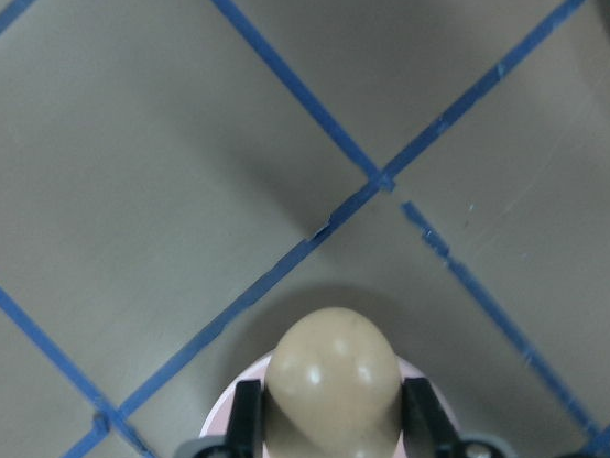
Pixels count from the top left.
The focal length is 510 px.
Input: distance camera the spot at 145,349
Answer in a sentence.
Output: That's 34.2 centimetres.
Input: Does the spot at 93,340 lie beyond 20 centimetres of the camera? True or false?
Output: True.
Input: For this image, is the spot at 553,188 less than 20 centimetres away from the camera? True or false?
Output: False.
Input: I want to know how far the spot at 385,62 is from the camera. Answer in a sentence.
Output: It's about 32.9 centimetres away.
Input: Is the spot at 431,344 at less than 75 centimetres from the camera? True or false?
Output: True.
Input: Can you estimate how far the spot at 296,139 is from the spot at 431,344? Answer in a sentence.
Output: The distance is about 16.4 centimetres.
